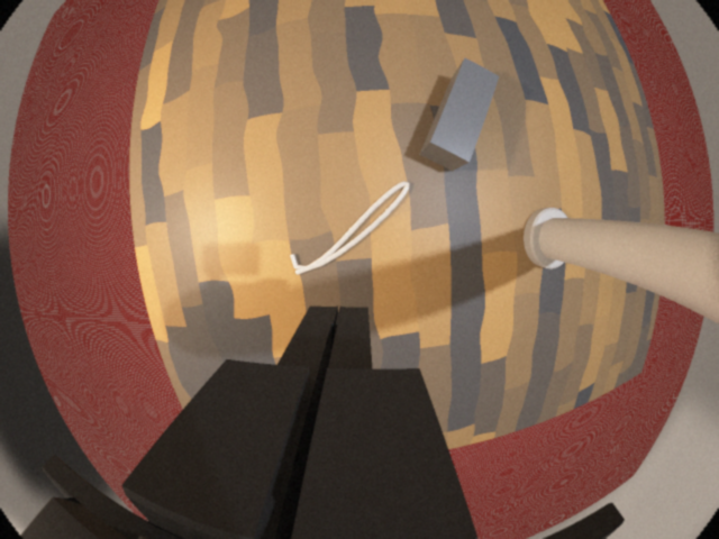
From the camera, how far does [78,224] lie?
1.20 metres

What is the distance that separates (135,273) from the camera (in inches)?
49.50

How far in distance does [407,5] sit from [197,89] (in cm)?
35.8

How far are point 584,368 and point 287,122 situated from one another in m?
0.68

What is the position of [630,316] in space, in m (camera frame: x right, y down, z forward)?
(0.585, 0.101, 0.360)

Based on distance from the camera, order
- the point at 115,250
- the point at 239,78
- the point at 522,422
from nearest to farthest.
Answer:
the point at 239,78 < the point at 522,422 < the point at 115,250

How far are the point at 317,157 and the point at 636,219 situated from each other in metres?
0.61

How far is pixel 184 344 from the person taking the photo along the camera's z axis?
371 millimetres

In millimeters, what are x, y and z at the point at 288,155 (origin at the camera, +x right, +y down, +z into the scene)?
(-93, -149, 321)

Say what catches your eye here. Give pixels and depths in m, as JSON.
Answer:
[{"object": "block", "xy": [461, 116], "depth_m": 0.255}]

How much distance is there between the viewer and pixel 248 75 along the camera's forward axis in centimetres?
29.8

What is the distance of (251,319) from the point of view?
14.21 inches

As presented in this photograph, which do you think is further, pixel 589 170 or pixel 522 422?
pixel 522 422

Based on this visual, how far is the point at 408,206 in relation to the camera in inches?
13.06

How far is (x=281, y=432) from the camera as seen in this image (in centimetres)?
3.9

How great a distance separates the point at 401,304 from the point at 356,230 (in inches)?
4.53

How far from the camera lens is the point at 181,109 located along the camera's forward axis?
304 millimetres

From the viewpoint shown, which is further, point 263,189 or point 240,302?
point 240,302
